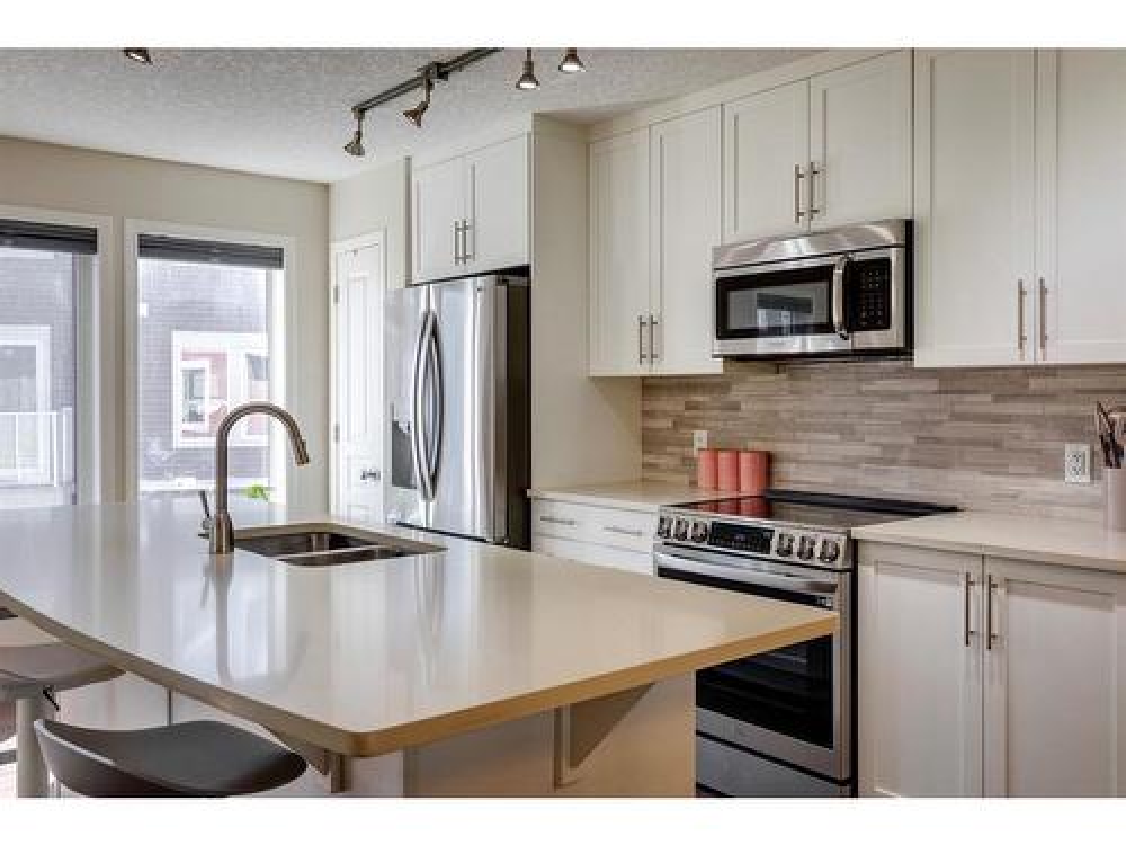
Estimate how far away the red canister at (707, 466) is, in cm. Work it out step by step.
Edges: (707, 448), (707, 490)
True size ≈ 16.6 cm
Apparent size = 490 − 448 = 42 px
Focal length ≈ 1010 px
Distance from the camera = focal length × true size ÷ apparent size = 1010 × 16.6 ÷ 42 = 399.2 cm
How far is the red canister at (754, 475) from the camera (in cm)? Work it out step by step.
Edges: (754, 449), (754, 496)
True size ≈ 17.3 cm
Apparent size = 496 − 449 = 47 px
Distance from the camera = focal length × true size ÷ apparent size = 1010 × 17.3 ÷ 47 = 371.8 cm
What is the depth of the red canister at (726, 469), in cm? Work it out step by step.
Edges: (728, 448), (728, 494)
True size ≈ 17.4 cm
Apparent size = 494 − 448 = 46 px
Distance from the camera = focal length × true size ÷ apparent size = 1010 × 17.4 ÷ 46 = 382.0 cm
